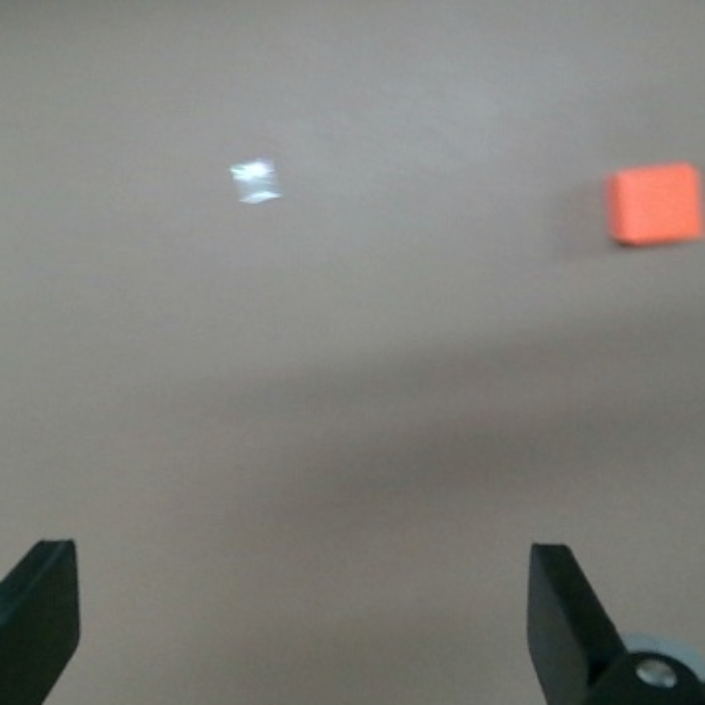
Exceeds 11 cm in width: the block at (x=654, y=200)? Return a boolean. False
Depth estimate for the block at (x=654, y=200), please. 52.3 cm
